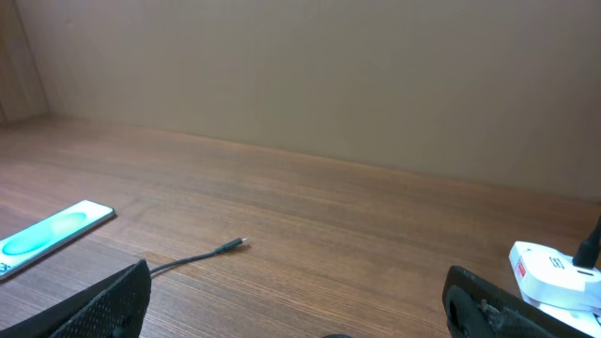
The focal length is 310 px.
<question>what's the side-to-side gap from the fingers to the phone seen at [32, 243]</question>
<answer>Left 12.7 in.</answer>
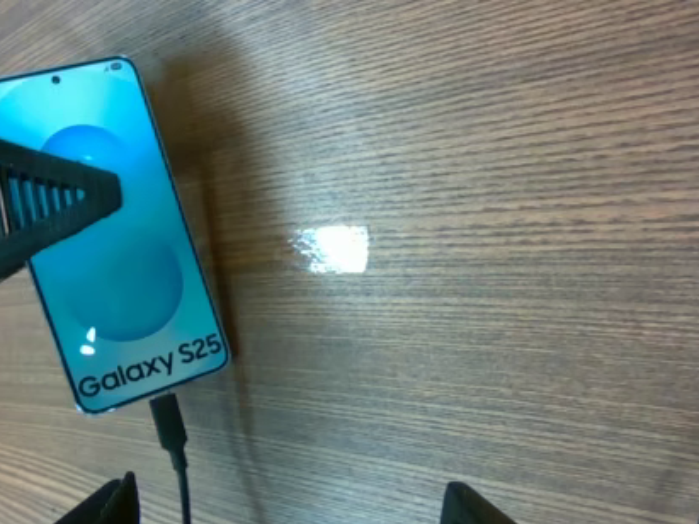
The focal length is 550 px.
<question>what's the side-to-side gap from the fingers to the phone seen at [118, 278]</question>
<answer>Left 2.9 in.</answer>
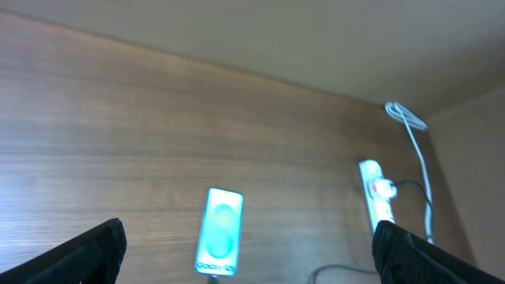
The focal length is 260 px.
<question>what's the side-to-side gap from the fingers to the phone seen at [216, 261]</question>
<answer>Left 2.4 in.</answer>
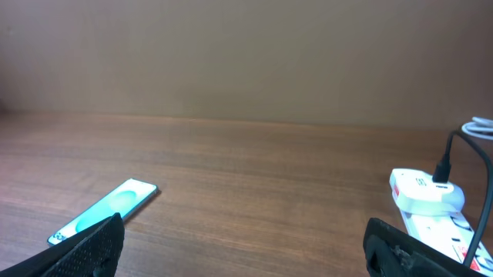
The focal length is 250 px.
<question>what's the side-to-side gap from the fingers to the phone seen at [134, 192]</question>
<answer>Left 7.0 in.</answer>
